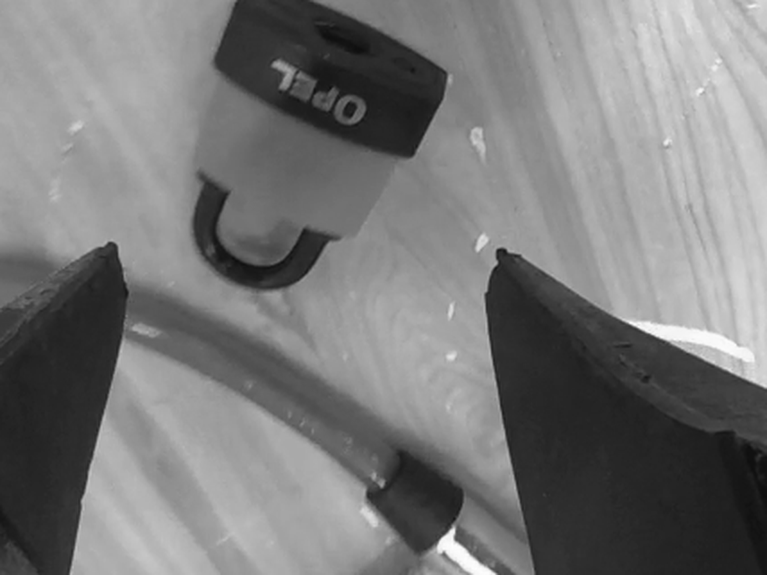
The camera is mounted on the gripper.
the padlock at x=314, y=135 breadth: 41 millimeters
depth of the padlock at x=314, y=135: 158 millimeters
